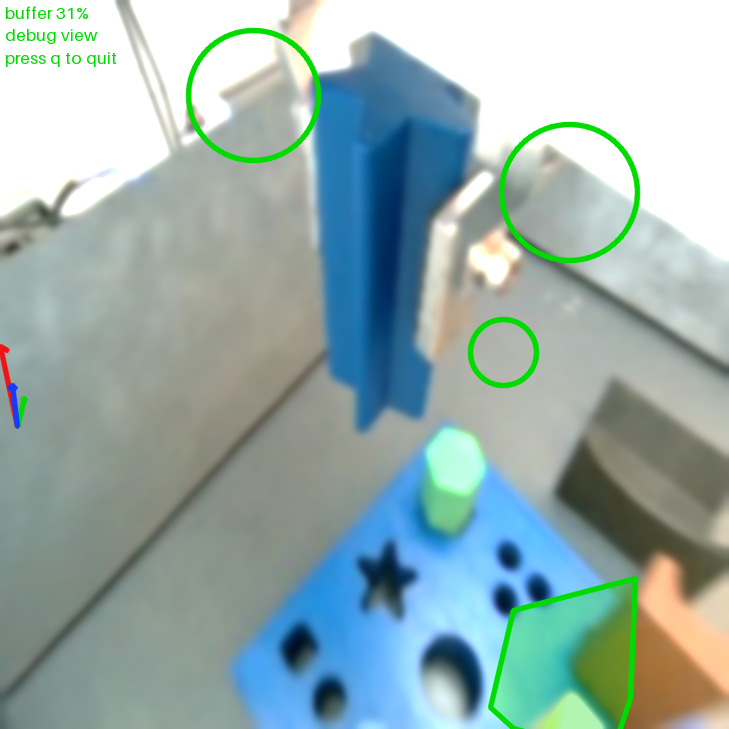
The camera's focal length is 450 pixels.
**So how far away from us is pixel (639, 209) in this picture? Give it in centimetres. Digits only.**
51.8

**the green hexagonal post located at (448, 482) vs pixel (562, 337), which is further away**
pixel (562, 337)

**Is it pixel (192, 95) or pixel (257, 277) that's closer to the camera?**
pixel (257, 277)

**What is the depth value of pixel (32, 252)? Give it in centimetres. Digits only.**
34.6

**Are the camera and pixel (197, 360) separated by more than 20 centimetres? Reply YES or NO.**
YES

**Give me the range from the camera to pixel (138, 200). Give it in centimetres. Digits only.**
39.3

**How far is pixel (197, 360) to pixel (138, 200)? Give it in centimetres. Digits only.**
11.8

